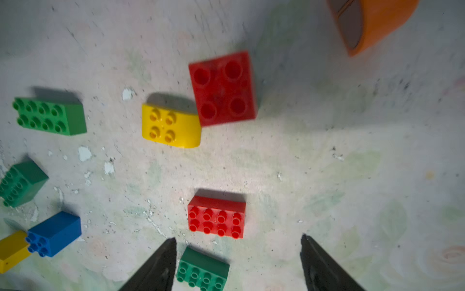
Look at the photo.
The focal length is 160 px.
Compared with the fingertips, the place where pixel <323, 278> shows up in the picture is lower.
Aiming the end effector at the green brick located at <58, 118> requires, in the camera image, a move up.
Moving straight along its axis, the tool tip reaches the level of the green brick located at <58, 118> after 110 mm.
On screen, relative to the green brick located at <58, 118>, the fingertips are lower.
